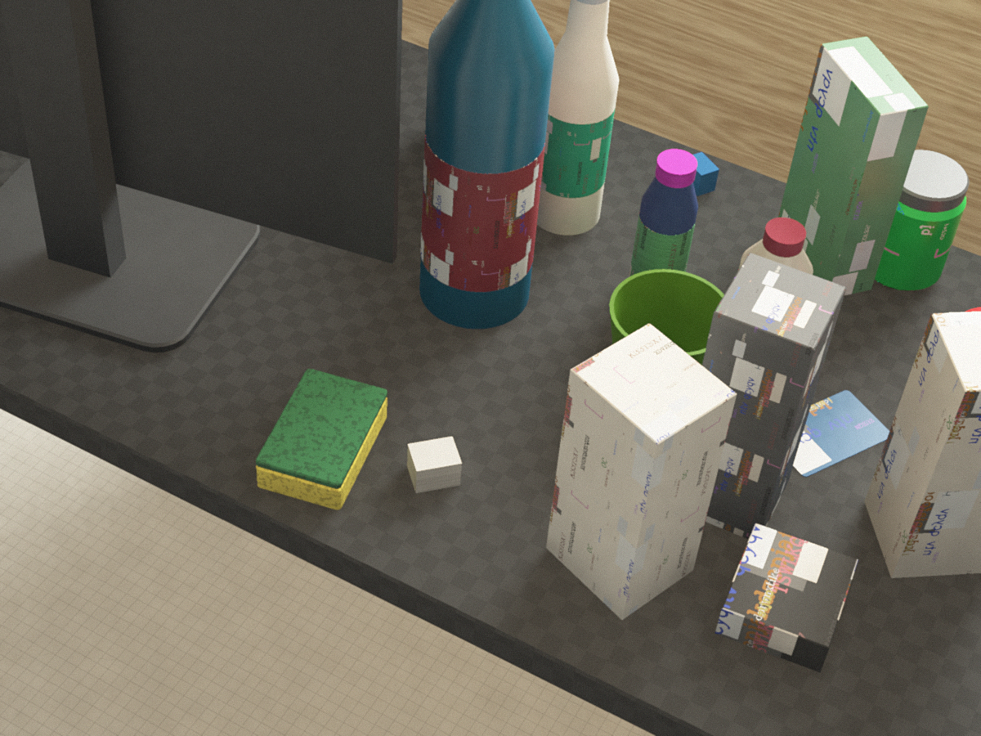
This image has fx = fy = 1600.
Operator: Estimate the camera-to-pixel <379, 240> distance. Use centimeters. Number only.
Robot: 115.7
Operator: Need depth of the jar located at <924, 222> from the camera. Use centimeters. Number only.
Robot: 124.9
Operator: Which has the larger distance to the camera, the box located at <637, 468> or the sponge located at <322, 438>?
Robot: sponge
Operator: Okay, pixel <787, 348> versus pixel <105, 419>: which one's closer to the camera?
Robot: pixel <787, 348>
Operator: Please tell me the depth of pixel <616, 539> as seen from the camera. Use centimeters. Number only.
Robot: 102.0
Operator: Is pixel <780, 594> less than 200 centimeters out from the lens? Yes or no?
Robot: Yes.
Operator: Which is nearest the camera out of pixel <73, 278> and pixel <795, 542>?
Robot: pixel <795, 542>
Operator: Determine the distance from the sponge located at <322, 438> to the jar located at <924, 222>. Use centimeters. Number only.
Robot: 50.2
